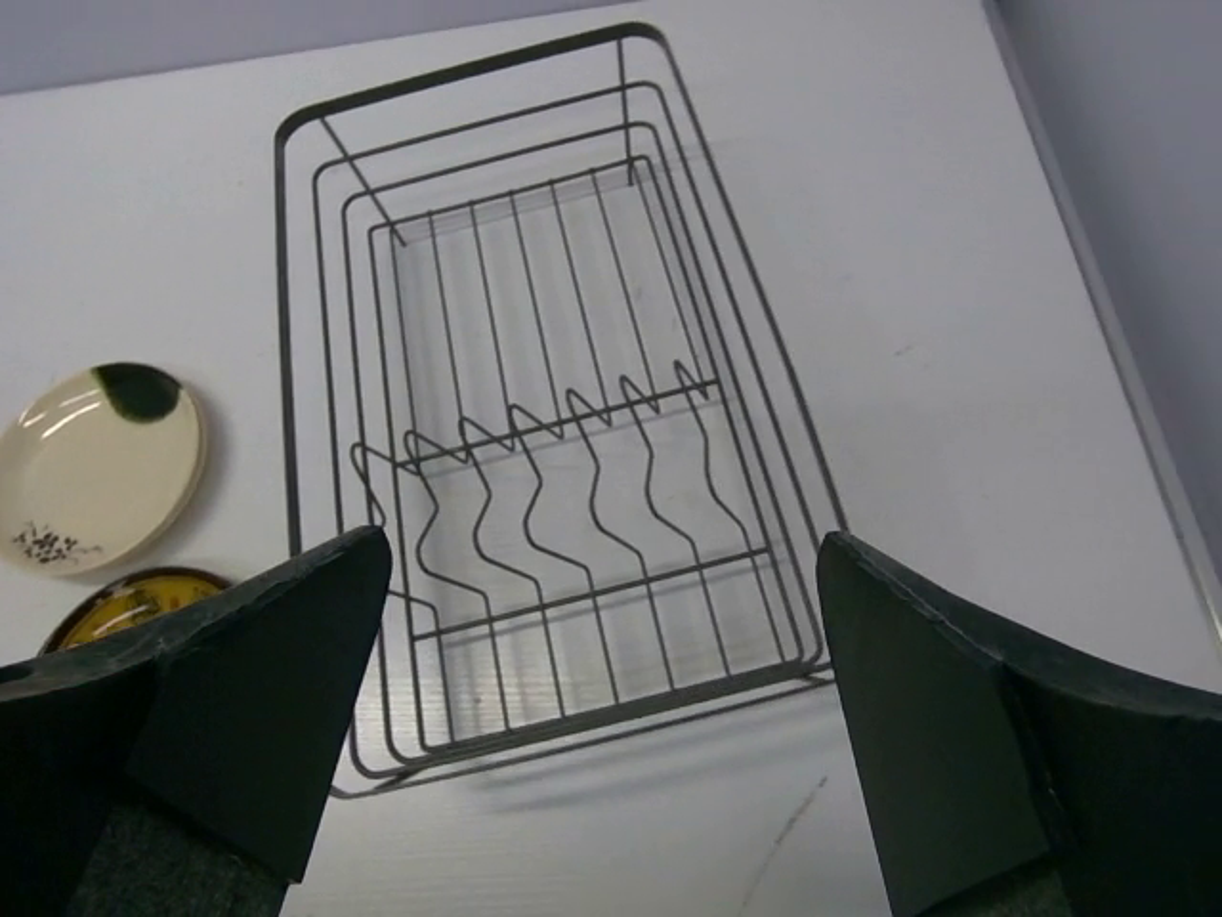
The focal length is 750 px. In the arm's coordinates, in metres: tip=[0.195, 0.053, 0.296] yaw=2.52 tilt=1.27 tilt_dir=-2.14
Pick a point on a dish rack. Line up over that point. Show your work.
Dish rack: pixel (541, 381)
Going straight down, the gripper lands at: (692, 687)
Error right in the picture ≈ -0.095 m
Error up in the picture ≈ 0.195 m
Picture right, in the arm's axes = (cos(yaw), sin(yaw)) = (cos(2.52), sin(2.52)) = (-0.813, 0.582)
Picture up, in the arm's axes = (-sin(yaw), cos(yaw)) = (-0.582, -0.813)
Move = error right × picture right + error up × picture up = -0.095 × (-0.813, 0.582) + 0.195 × (-0.582, -0.813) = (-0.036, -0.214) m
Goal = tip + move = (0.195, 0.053) + (-0.036, -0.214) = (0.159, -0.161) m
Distance to move = √((-0.036)² + (-0.214)²) = 0.217 m
Lined up to begin with (within 0.02 m)? 0.217 ≥ 0.02, so no
